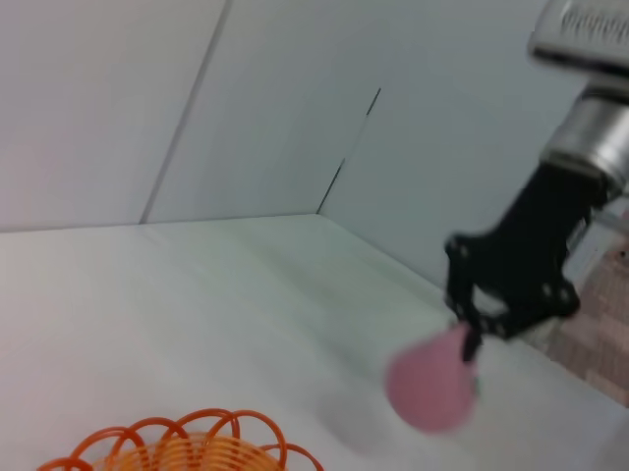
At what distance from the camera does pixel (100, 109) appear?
About 48.7 cm.

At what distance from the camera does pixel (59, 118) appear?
About 46.2 cm.

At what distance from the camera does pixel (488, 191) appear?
About 81.4 cm.

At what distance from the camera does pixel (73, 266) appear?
About 47.5 cm.

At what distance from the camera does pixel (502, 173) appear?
About 80.2 cm.

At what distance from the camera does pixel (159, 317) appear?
About 46.1 cm.

